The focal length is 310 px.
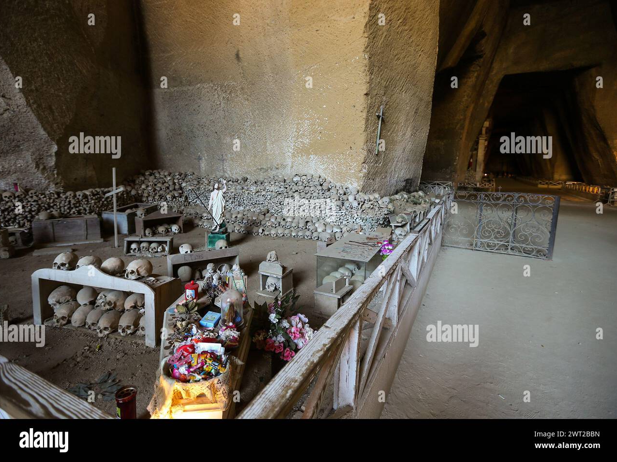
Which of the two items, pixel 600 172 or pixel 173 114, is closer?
pixel 173 114

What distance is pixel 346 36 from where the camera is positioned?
7.79 metres

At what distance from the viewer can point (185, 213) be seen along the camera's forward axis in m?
11.4

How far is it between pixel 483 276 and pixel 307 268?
3507 mm

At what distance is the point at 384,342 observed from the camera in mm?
2896

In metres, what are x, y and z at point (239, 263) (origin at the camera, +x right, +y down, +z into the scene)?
(-1.54, 0.72, 7.02)

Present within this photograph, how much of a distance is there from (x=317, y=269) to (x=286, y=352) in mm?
1814

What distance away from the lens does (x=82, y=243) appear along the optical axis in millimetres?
8250

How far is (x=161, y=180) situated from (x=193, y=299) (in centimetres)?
1040

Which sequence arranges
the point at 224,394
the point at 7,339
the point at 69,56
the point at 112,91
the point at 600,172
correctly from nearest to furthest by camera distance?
the point at 224,394
the point at 7,339
the point at 69,56
the point at 112,91
the point at 600,172

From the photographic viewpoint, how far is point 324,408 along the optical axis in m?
2.55

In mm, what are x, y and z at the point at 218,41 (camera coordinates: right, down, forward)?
(-2918, -6194, 10223)

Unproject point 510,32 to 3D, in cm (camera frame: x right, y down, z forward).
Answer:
(1063, -1048, 1644)

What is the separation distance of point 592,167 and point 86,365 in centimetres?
2229

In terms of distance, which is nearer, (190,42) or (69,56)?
(69,56)

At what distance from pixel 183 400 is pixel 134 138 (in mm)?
12125

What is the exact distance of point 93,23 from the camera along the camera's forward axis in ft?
30.8

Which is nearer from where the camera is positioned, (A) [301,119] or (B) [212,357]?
(B) [212,357]

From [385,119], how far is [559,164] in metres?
19.4

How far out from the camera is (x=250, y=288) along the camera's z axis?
5.57m

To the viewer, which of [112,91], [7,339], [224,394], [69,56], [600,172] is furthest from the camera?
[600,172]

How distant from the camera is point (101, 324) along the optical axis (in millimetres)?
3881
